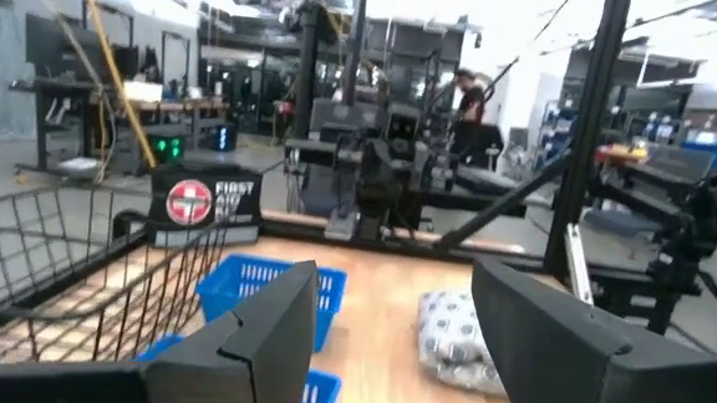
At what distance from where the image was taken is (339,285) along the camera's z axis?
1.635 feet

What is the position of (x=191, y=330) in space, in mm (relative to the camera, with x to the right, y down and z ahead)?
(-182, 140, 435)

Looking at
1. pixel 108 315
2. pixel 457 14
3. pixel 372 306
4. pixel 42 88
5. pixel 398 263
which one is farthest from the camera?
pixel 457 14

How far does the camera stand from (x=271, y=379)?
6.8 centimetres

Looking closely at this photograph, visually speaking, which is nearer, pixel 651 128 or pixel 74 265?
pixel 74 265

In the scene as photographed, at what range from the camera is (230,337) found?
0.209ft

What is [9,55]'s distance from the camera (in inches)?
134.79

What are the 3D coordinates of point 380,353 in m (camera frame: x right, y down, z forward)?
(0.024, 0.168, 0.442)

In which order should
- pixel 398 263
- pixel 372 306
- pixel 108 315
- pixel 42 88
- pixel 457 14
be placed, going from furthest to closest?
pixel 457 14 > pixel 42 88 > pixel 398 263 > pixel 372 306 > pixel 108 315

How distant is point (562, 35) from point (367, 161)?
14.236ft

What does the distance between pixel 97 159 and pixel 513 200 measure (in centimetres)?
360.9

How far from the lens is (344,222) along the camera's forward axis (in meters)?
0.792

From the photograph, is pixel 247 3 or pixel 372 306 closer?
pixel 372 306

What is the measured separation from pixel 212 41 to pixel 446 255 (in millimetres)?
4233

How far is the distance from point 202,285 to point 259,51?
167.97 inches

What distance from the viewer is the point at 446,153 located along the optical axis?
0.605 meters

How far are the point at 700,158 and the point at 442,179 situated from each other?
2.670m

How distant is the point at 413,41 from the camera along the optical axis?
4117mm

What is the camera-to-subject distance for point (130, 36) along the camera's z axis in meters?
3.827

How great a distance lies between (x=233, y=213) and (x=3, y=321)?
1.061 feet

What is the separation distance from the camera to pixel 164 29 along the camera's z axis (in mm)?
4013

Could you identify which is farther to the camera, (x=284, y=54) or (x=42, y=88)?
(x=284, y=54)

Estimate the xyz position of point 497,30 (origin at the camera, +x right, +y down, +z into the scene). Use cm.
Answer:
(141.4, -174.2, 408.7)
